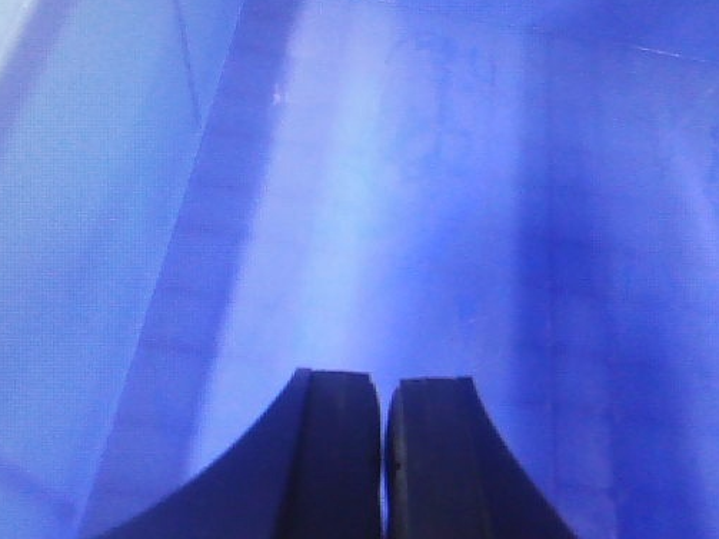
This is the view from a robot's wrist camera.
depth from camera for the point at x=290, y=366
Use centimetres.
about 31.6 centimetres
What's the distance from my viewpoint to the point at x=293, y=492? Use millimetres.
about 82 millimetres
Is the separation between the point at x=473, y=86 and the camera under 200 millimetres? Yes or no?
no
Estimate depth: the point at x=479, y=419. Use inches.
about 3.8 inches
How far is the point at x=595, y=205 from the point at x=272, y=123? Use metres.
about 0.181 metres
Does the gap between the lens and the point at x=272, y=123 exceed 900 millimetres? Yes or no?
no
